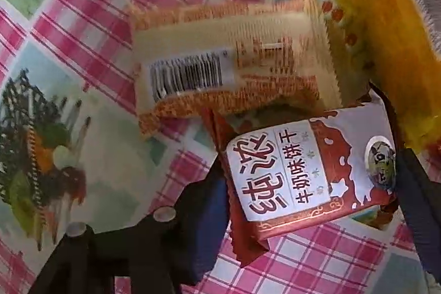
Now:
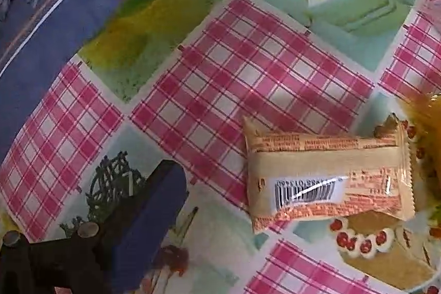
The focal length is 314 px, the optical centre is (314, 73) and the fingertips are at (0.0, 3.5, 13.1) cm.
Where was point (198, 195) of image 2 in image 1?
[90, 103]
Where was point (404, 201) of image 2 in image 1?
[322, 87]
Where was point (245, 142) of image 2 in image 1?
[131, 31]
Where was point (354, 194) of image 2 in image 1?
[250, 76]
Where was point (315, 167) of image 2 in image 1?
[196, 42]
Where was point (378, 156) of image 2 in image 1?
[274, 23]
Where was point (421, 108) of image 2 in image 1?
out of view
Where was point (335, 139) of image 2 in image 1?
[220, 6]
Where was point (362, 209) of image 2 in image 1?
[264, 97]
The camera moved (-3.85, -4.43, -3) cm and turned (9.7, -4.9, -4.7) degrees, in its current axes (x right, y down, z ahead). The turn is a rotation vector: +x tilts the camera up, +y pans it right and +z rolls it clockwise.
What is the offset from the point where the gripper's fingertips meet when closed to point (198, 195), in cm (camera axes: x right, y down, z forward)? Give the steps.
Same point in image 1: (90, 103)
Lens distortion: too large to triangulate
Depth by eye ~ 17.2 cm
Right of the camera ~ -7.1 cm
Down from the camera ~ 7.5 cm
Offset = (right, down, depth) - fingertips = (-7.1, 7.5, 17.2) - (0.0, 3.5, 13.1) = (-7.1, 4.0, 4.1) cm
Between the fingers? no
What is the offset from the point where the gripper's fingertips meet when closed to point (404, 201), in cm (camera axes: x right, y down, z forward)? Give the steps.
Same point in image 1: (322, 87)
Lens distortion: too large to triangulate
Depth by eye ~ 16.7 cm
Right of the camera ~ 5.2 cm
Down from the camera ~ 7.5 cm
Offset = (right, down, depth) - fingertips = (5.2, 7.5, 16.7) - (0.0, 3.5, 13.1) = (5.2, 4.0, 3.6) cm
Between the fingers? no
